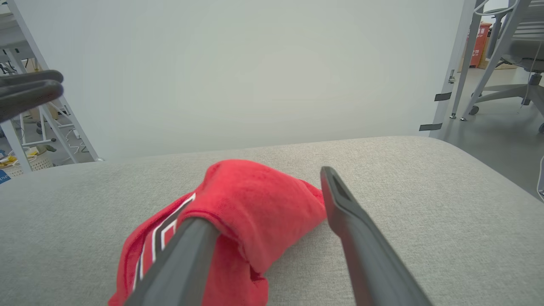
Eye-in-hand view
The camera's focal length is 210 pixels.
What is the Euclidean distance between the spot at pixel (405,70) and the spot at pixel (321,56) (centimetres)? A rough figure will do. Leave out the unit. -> 23
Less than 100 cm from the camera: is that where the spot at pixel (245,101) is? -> yes
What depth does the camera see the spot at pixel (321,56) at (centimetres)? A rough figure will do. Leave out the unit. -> 55
